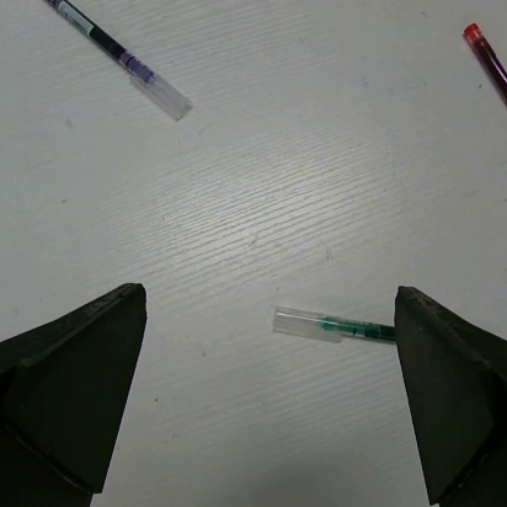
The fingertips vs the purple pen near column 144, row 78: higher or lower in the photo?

lower

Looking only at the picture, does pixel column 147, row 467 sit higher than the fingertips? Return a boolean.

false

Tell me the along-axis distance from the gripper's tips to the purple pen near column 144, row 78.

0.206 m

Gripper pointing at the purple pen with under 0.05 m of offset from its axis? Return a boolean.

false

